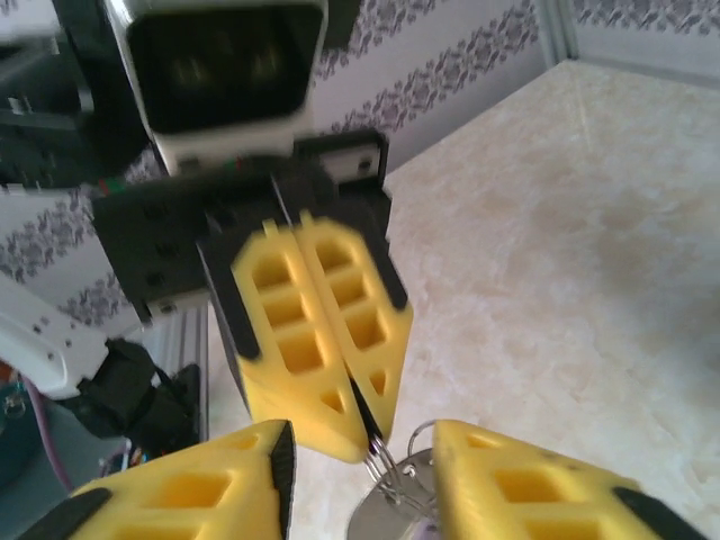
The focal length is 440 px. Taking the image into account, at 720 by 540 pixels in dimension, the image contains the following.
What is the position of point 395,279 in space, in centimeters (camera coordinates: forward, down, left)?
(13.0, 0.1, -1.0)

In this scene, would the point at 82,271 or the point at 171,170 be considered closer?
the point at 171,170

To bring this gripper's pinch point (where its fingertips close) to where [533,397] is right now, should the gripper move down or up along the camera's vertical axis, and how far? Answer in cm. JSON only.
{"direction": "down", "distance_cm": 6.5}

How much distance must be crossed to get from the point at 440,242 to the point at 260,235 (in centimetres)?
44.2

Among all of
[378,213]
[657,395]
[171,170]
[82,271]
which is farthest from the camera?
[82,271]

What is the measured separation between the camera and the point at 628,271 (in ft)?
1.298

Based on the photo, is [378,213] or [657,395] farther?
[657,395]

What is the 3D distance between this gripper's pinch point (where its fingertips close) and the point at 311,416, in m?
0.021

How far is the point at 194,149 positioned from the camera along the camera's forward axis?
120 mm

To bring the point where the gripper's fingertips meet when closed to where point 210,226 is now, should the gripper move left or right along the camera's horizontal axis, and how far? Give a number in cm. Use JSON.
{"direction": "left", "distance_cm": 4.5}

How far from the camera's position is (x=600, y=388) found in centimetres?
33.9

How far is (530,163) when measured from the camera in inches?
22.40

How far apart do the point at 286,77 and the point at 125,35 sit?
0.123ft

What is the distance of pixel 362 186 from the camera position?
17.4cm

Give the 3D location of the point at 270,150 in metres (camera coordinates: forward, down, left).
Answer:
(0.142, -0.040, 0.029)

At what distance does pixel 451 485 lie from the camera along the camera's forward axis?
8.0cm

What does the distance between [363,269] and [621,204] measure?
42.6 centimetres

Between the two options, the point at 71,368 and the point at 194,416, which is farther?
the point at 194,416

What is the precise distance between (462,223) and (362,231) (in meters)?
0.441

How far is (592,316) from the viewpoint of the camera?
1.257 feet

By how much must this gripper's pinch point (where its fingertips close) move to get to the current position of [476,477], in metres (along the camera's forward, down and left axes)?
(-0.026, -0.004, -0.017)

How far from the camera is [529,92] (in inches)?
27.29

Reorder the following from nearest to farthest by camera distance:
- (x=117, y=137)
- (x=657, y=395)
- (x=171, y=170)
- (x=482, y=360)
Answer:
(x=171, y=170) < (x=117, y=137) < (x=657, y=395) < (x=482, y=360)

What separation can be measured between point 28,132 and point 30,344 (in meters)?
0.287

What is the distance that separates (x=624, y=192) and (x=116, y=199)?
1.597 ft

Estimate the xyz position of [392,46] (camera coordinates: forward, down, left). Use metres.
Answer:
(0.676, -0.351, -0.049)

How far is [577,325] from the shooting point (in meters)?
0.384
